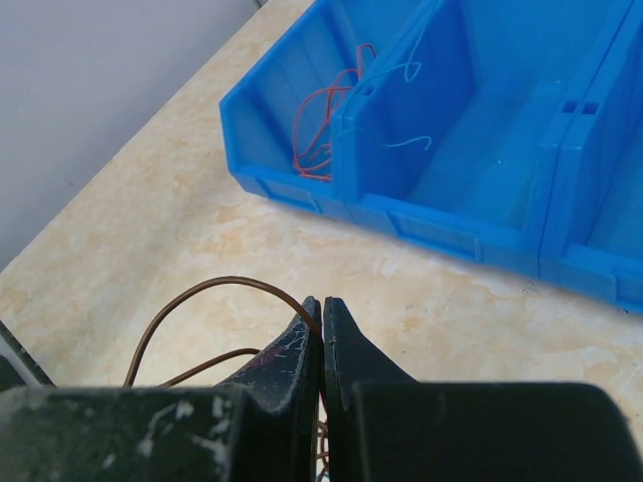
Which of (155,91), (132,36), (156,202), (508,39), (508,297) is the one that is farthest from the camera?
(155,91)

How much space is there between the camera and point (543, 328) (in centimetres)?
28.3

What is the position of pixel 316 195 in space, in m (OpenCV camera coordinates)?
(-0.004, -0.039, 0.372)

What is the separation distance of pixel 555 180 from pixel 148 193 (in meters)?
0.512

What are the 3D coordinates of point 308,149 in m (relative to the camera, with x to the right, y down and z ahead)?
(-0.014, -0.102, 0.489)

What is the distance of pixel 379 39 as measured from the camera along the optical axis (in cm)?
48.4

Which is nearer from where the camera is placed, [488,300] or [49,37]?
[488,300]

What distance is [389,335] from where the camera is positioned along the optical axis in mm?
326

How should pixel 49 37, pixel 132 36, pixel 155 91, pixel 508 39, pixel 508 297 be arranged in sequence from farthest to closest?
1. pixel 155 91
2. pixel 132 36
3. pixel 49 37
4. pixel 508 39
5. pixel 508 297

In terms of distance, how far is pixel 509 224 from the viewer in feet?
1.104

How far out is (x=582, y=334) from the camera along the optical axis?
27.1 cm

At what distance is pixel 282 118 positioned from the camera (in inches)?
18.15

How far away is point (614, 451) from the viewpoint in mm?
30

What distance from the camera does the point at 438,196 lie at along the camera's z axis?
0.382 m

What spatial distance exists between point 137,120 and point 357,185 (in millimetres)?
577

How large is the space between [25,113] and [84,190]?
0.133m

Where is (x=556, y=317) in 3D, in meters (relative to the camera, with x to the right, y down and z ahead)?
(0.158, 0.051, 0.283)

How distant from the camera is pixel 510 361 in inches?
11.00

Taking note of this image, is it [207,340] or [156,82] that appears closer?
[207,340]

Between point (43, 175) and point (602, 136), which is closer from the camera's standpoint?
point (602, 136)

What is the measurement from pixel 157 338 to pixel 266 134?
230 mm

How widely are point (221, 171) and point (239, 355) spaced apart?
0.867ft

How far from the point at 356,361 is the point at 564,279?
0.224 metres
